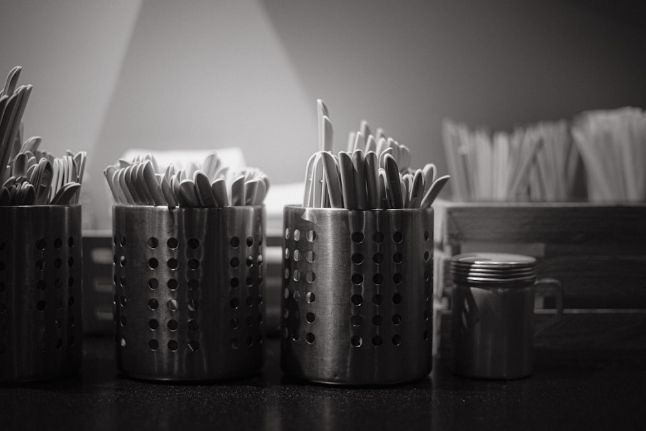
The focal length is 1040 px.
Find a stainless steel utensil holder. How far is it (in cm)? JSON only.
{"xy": [357, 296], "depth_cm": 81.5}
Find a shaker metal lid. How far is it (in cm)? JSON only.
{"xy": [493, 268], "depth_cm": 84.6}
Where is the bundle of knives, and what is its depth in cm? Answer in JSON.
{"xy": [366, 173], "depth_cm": 80.8}
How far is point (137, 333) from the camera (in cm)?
82.9
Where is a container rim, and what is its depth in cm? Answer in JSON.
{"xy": [186, 209], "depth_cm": 81.4}
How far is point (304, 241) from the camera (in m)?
0.831
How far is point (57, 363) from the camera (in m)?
0.839
